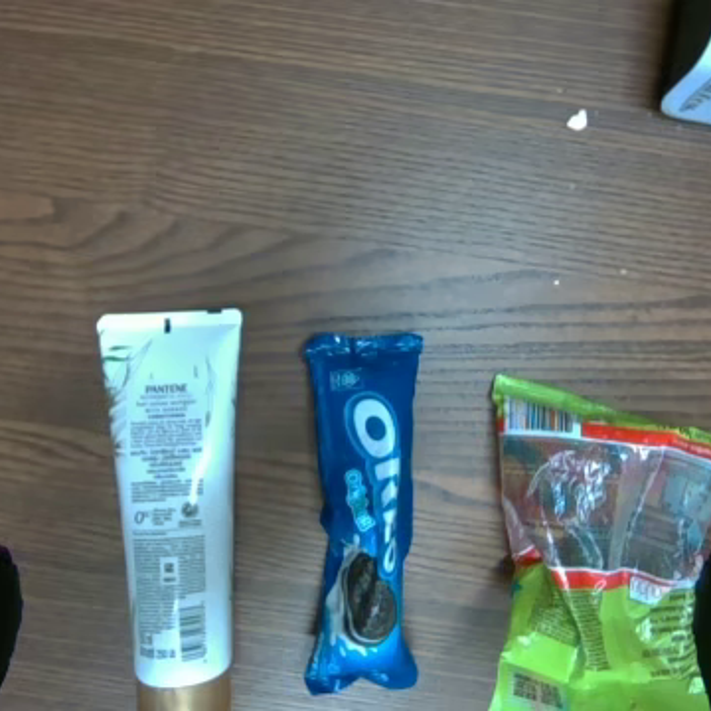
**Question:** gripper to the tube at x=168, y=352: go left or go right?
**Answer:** Left!

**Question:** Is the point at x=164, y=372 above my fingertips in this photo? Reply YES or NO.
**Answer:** YES.

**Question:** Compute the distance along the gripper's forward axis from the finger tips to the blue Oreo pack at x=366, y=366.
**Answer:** I'd say 22.4 cm.

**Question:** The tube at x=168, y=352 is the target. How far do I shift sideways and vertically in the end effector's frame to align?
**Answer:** The gripper should go 9.5 cm left and 7.5 cm down.

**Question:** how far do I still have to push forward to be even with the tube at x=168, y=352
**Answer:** 23.6 cm forward.

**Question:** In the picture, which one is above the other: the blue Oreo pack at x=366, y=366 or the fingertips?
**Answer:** In the picture, the blue Oreo pack at x=366, y=366 is above the fingertips.

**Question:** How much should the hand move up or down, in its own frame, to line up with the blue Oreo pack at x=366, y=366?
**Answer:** It's 7.7 cm down.

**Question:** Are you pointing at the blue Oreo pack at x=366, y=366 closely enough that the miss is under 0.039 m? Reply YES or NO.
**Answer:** NO

